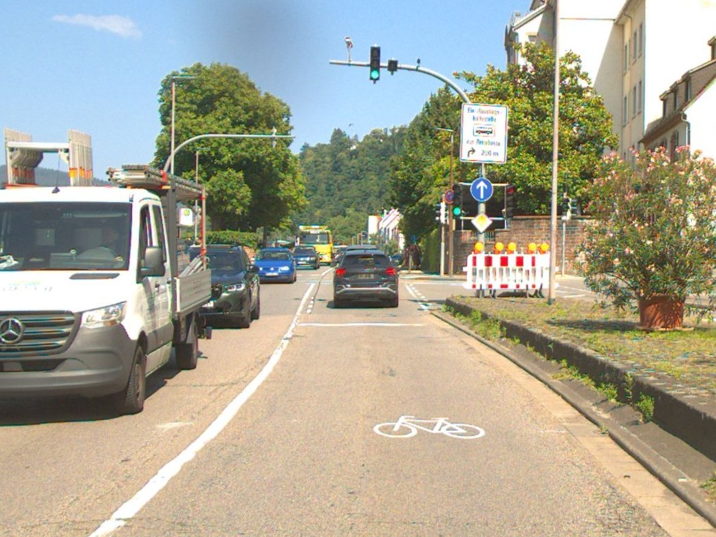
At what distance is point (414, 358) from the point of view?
16.3 metres

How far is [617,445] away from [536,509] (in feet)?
8.15

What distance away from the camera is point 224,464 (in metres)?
8.22

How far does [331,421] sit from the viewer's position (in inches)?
407

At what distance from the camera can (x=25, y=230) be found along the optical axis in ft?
43.3

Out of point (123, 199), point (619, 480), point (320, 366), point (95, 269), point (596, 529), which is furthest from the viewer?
point (320, 366)

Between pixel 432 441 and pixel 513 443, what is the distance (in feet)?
2.19

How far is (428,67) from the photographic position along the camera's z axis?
29509mm

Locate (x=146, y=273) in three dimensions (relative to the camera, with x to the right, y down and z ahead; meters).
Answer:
(-2.19, 0.05, 11.85)

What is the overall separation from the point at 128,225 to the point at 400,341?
24.5 feet

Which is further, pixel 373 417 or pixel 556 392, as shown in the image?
pixel 556 392

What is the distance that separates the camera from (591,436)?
934 cm

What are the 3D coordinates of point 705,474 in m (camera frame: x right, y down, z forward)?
(2.32, 1.32, 7.28)

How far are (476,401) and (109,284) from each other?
3862mm

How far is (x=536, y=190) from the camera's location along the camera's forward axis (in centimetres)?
5051

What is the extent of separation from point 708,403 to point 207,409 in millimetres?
5177

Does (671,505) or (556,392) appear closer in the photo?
(671,505)

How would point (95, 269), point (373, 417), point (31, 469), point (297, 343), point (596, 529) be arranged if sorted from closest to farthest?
1. point (596, 529)
2. point (31, 469)
3. point (373, 417)
4. point (95, 269)
5. point (297, 343)

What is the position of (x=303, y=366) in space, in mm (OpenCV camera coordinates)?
(-732, 1265, 15190)

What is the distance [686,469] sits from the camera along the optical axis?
24.8ft

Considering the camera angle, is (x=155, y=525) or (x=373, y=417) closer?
(x=155, y=525)

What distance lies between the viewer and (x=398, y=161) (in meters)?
75.3

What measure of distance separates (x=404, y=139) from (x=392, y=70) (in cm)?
4609
